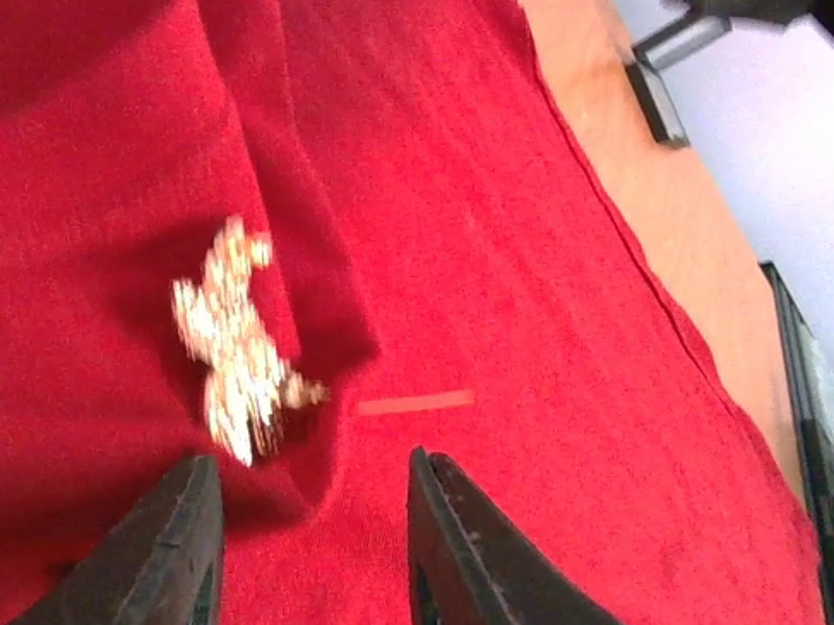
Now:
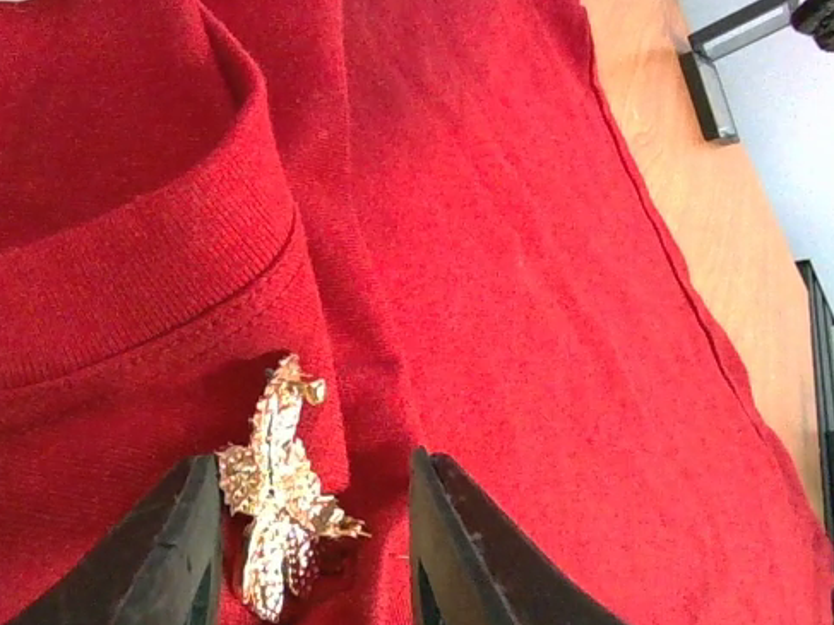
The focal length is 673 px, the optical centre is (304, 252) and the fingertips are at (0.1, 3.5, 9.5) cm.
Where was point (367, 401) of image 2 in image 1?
[317, 285]
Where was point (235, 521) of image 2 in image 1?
[195, 371]
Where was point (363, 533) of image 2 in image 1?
[323, 398]
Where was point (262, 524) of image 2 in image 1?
[222, 378]
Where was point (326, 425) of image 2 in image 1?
[274, 290]
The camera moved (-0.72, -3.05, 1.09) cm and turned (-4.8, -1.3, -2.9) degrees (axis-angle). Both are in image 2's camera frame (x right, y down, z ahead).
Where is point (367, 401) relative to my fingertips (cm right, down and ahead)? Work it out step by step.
In image 1: (317, 285)
Lens distortion: small
With the camera's turn undone = (317, 285) rotated by (4.8, 1.3, 2.9) degrees = (332, 230)
Shift in y = 230 - 401 = -171 px
Pixels from centre = 230 - 252 = -22 px
Depth = (focal length · move down - pixels from centre · move ahead) / shift = (673 · (-3.05) - (-22) · 1.09) / (-171) = (-2052.65 - (-23.98)) / (-171) = -2028.67 / (-171) = 11.9 cm
Right of the camera = (x - centre x) · depth / focal length = (367 - 304) · 11.9 / 673 = 1.1 cm
Down from the camera = (y - centre y) · depth / focal length = (401 - 252) · 11.9 / 673 = 2.6 cm
Offset = (right, down, depth) - fingertips = (1.1, 2.6, 11.9) - (0.1, 3.5, 9.5) = (1.0, -0.9, 2.4) cm
Would the fingertips close on that exact spot? no
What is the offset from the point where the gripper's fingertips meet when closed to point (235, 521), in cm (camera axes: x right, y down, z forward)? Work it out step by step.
In image 1: (195, 371)
Lens distortion: small
With the camera's turn undone = (195, 371) rotated by (4.8, 1.3, 2.9) degrees = (207, 308)
Shift in y = 308 - 521 = -213 px
Pixels from centre = 308 - 252 = 56 px
Depth = (focal length · move down - pixels from centre · move ahead) / shift = (673 · (-3.05) - 56 · 1.09) / (-213) = (-2052.65 - 61.04) / (-213) = -2113.69 / (-213) = 9.9 cm
Right of the camera = (x - centre x) · depth / focal length = (235 - 304) · 9.9 / 673 = -1.0 cm
Down from the camera = (y - centre y) · depth / focal length = (521 - 252) · 9.9 / 673 = 4.0 cm
Offset = (right, down, depth) - fingertips = (-1.0, 4.0, 9.9) - (0.1, 3.5, 9.5) = (-1.1, 0.5, 0.4) cm
Would the fingertips close on that exact spot? yes
